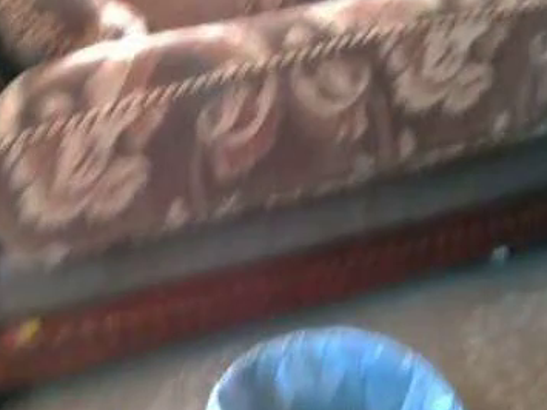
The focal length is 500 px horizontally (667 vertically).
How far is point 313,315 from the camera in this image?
1.086 metres

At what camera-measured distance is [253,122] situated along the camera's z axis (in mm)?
798

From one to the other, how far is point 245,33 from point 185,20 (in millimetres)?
751

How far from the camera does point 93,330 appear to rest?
2.749ft

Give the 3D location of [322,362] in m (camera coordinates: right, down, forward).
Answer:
(0.049, 0.121, 0.513)

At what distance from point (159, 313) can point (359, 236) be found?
402 millimetres

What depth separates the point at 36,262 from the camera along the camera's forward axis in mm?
732

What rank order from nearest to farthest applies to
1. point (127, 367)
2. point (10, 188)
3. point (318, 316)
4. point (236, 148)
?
point (10, 188)
point (236, 148)
point (127, 367)
point (318, 316)

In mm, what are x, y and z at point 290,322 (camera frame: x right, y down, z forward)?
(34, 190, 1075)

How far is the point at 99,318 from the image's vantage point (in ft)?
2.750

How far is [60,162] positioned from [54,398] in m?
0.401

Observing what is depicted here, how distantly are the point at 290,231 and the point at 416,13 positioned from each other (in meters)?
0.351

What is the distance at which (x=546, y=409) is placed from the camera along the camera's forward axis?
83.7 cm

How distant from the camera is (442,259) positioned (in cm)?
106.1

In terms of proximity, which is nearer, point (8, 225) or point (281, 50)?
point (8, 225)

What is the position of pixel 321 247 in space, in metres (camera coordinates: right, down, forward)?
(0.088, 0.062, 0.975)

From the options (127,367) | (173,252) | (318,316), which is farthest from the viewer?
(318,316)

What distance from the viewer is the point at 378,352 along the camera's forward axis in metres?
0.500

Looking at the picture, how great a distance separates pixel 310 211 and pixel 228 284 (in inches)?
7.23

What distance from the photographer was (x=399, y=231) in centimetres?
102.7

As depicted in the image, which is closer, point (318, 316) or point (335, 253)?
point (335, 253)

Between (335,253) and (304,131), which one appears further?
(335,253)

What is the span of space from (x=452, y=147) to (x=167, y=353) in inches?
24.20
